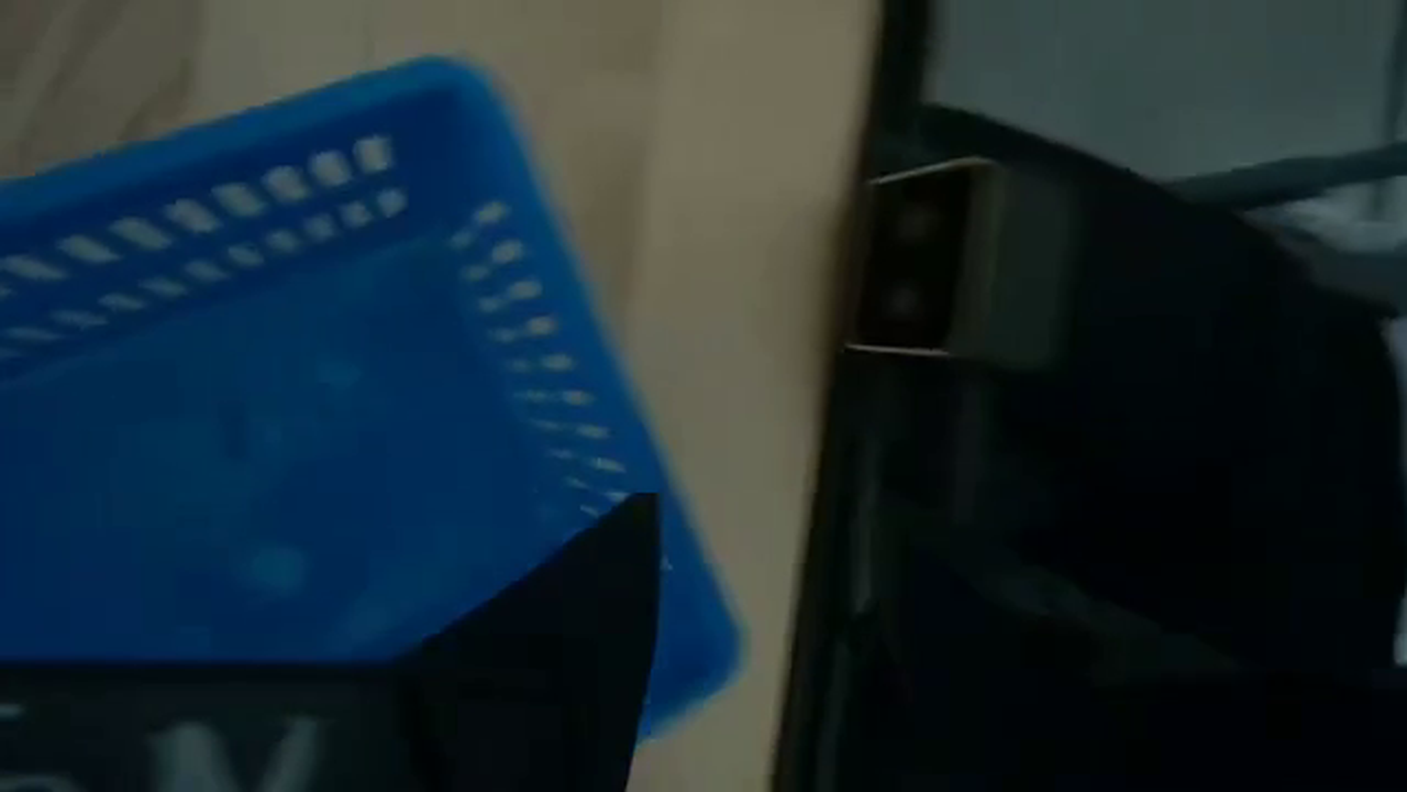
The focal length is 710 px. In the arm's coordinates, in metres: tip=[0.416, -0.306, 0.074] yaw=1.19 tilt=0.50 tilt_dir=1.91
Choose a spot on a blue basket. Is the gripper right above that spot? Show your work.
Blue basket: at (284, 397)
Going straight down, the gripper lands at: (620, 465)
Offset right in the picture ≈ -0.080 m
Offset up in the picture ≈ 0.020 m
Picture right, in the arm's axes = (cos(yaw), sin(yaw)) = (cos(1.19), sin(1.19)) = (0.372, 0.928)
Picture up, in the arm's axes = (-sin(yaw), cos(yaw)) = (-0.928, 0.372)
Move = offset right * picture right + offset up * picture up = -0.080 * (0.372, 0.928) + 0.020 * (-0.928, 0.372) = (-0.048, -0.067) m
Target = tip + move = (0.416, -0.306) + (-0.048, -0.067) = (0.368, -0.373) m
Length of the move = sqrt((-0.048)^2 + (-0.067)^2) = 0.082 m
Lined up (within 0.02 m)? 0.082 >= 0.02, so no
